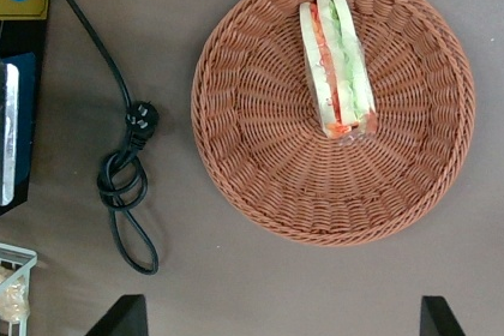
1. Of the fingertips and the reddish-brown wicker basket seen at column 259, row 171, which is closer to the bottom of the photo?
The fingertips are nearer the bottom of the photo than the reddish-brown wicker basket seen at column 259, row 171.
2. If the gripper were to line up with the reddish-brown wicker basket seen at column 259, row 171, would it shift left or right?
Left!
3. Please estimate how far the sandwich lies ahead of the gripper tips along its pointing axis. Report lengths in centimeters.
Roughly 28.0 cm ahead of the tips.
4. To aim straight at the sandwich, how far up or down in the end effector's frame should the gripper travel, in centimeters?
About 8.7 cm up.
